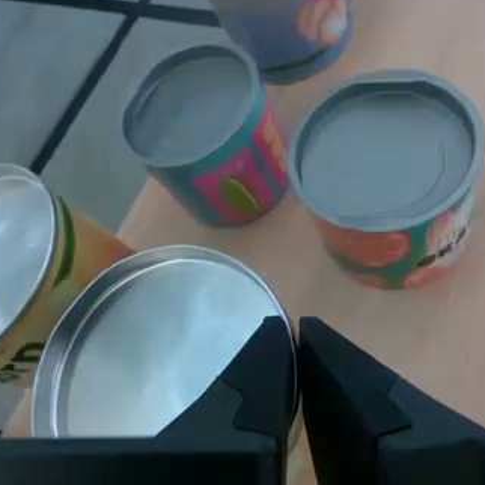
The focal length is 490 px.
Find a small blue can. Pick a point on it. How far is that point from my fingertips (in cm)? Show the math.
Where the fingertips would meet: pixel (292, 340), depth ≈ 11.0 cm
Small blue can: pixel (283, 15), depth ≈ 22.1 cm
Forward = object depth - fingertip depth = 22.1 - 11.0 = 11.1 cm
Right of the fingertips ≈ 0.7 cm
Down from the fingertips ≈ -12.8 cm
Straight-line distance = sqrt(forward^2 + right^2 + down^2) = sqrt(11.1^2 + 0.7^2 + (-12.8)^2) = 17.0 cm
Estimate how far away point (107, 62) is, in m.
1.76
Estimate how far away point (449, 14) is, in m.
0.23
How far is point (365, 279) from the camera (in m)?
0.20
